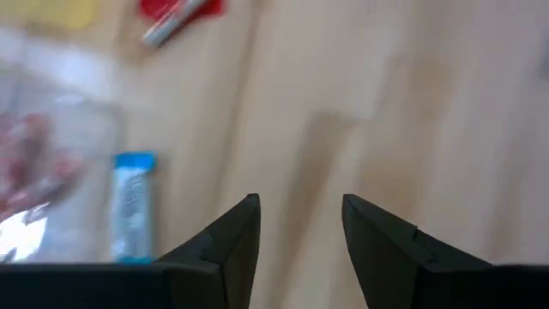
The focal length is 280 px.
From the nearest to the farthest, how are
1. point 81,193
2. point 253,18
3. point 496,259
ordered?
point 496,259 < point 253,18 < point 81,193

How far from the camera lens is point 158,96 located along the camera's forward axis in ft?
0.736

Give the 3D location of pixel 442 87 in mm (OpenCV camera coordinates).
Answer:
(111, -46, 186)

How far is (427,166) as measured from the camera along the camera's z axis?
0.611ft

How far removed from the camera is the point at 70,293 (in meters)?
0.036

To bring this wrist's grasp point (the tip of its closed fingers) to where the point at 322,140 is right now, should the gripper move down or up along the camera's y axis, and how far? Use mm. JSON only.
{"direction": "up", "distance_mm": 31}

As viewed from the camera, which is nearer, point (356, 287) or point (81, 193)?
point (356, 287)

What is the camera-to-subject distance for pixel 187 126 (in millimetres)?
219

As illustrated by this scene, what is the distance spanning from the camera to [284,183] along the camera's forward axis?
0.668 ft

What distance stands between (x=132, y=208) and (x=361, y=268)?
0.189m

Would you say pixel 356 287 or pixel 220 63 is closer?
pixel 356 287

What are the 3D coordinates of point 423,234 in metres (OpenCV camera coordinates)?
(0.038, 0.020, 0.071)

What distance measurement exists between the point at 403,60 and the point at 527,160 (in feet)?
0.332

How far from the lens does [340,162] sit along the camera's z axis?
7.75 inches

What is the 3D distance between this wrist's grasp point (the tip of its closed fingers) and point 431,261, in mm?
56

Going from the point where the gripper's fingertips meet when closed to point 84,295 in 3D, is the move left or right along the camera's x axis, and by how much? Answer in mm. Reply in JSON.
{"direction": "left", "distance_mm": 35}

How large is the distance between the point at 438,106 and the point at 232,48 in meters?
0.154

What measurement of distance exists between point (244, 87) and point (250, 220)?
5.85 inches

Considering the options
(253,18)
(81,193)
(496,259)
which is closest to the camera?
(496,259)

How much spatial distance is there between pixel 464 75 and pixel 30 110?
0.351 metres

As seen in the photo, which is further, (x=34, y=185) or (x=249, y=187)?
(x=34, y=185)

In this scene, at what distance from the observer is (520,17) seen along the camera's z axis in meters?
0.178

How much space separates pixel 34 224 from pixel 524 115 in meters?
0.385

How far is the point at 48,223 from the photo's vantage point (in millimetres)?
237

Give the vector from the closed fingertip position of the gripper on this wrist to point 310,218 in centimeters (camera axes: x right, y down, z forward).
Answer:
(1.4, 2.5, 9.0)

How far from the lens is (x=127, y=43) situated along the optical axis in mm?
231

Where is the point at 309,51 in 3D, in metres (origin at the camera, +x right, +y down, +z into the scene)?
(0.024, -0.077, 0.203)
